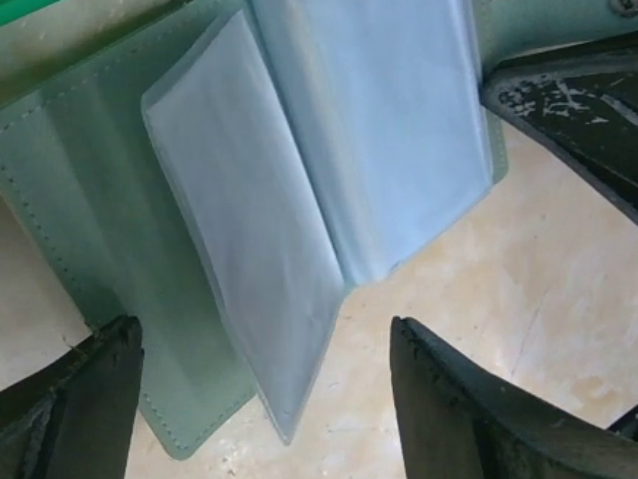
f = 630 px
How far is point (431, 164) beyond point (73, 92) as seen from the camera? Say it as you would aloud.
seven centimetres
How much distance lies between point (121, 180) and point (345, 357), point to point? Say it as you would aloud.
eleven centimetres
Which of point (456, 28) and point (105, 475) is at the greater distance from the camera?
point (456, 28)
